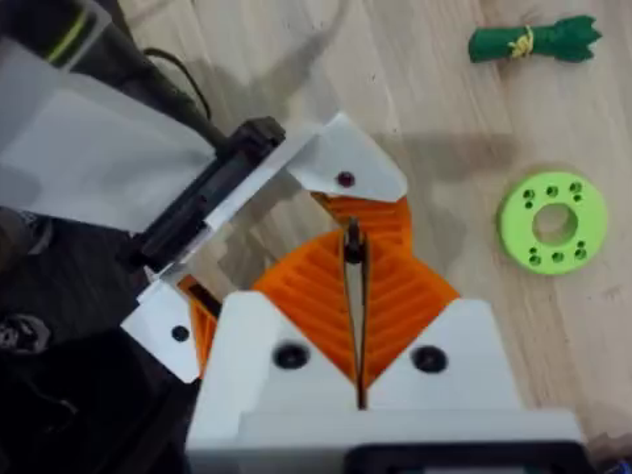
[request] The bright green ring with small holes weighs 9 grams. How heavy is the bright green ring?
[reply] 9 grams
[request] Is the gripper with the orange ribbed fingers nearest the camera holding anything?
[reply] No, there doesn't seem to be anything held between its fingers.
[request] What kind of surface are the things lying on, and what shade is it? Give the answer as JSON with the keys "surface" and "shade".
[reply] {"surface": "wood", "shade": "light"}
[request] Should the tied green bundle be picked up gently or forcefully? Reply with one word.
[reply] Gently
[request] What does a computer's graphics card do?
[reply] It processes and produces the images that are shown on the screen.
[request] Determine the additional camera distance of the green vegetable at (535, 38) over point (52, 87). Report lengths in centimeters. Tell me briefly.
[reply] 20.7cm farther.
